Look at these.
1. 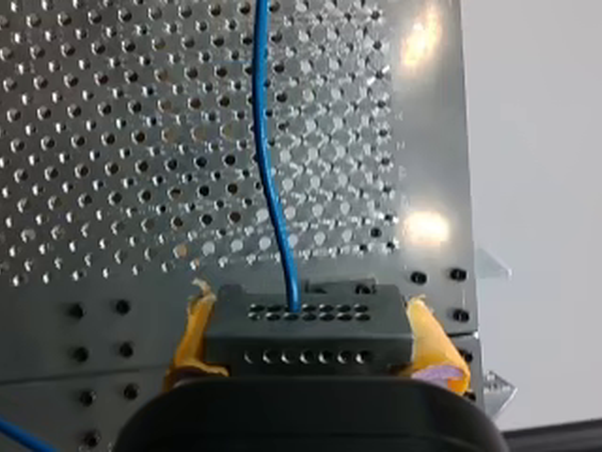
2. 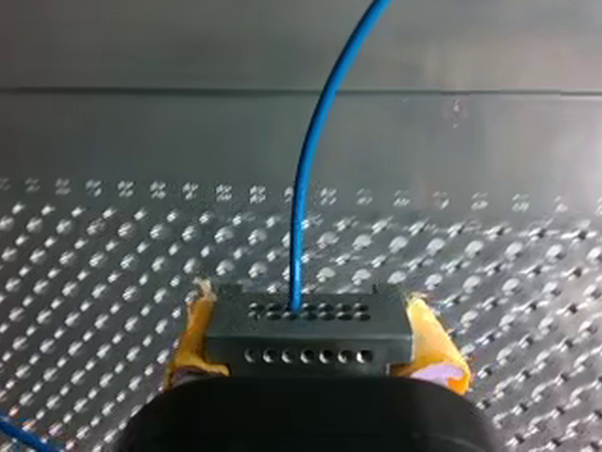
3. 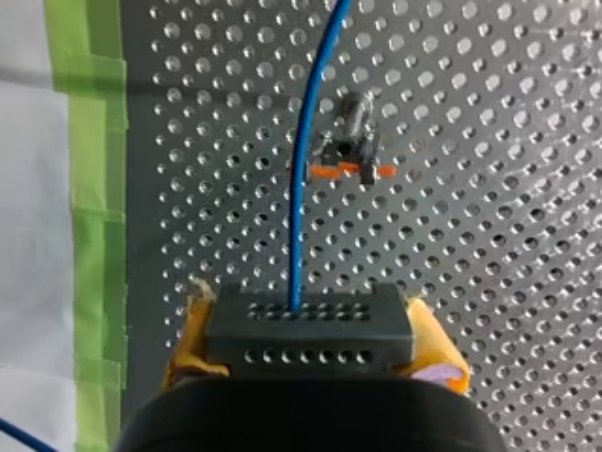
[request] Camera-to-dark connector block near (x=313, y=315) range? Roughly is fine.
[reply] roughly 12 cm
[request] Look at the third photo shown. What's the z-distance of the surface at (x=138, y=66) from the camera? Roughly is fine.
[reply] roughly 37 cm
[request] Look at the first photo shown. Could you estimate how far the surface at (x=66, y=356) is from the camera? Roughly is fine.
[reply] roughly 39 cm
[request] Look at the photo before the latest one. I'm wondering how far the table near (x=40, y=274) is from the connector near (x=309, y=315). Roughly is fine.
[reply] roughly 29 cm
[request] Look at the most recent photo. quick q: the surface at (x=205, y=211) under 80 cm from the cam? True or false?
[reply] true
